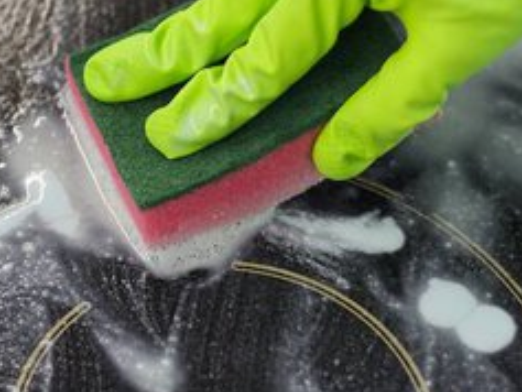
Length of the cleaning sponge near (221,170)? Answer: 90 mm
Check whether the width of the cleaning sponge near (221,170) is under 100 mm. Answer: Yes
